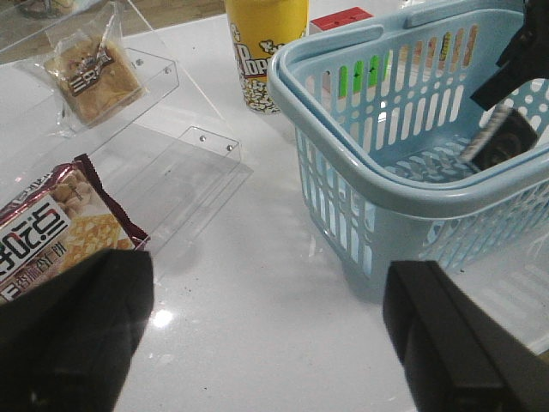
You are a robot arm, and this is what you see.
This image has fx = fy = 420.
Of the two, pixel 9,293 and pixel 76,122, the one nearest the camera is pixel 9,293.
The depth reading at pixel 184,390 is 14.3 inches.
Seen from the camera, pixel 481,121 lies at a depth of 21.3 inches.
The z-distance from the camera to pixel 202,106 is 25.9 inches.
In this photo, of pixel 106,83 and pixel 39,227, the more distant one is pixel 106,83.
